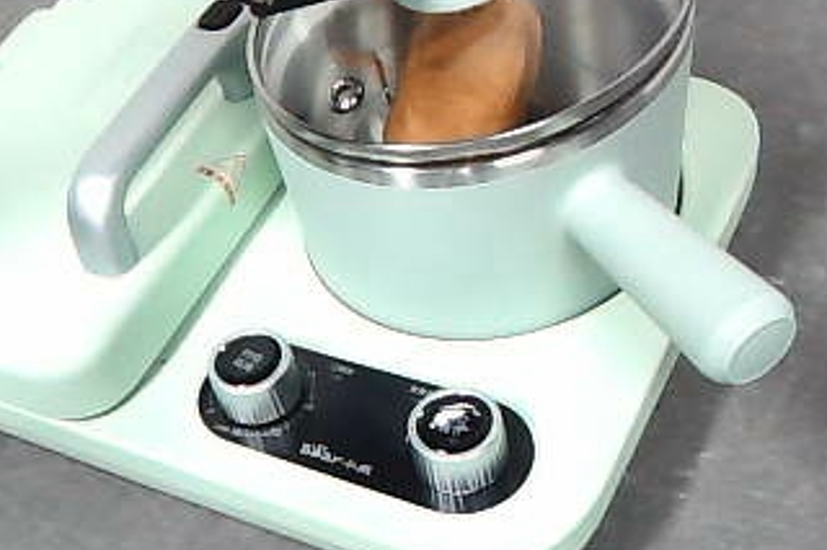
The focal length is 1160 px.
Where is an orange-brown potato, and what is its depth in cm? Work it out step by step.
Position in the image: (471, 63)
Edges: (401, 67), (538, 67)
Size in the image = 538 - 401 = 137 px
Physical size ≈ 4.9 cm
Distance = focal length × physical size / size in the image = 1160 × 4.9 / 137 = 41.5 cm
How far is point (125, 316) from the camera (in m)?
0.46
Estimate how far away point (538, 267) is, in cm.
41.0
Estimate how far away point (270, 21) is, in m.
0.43
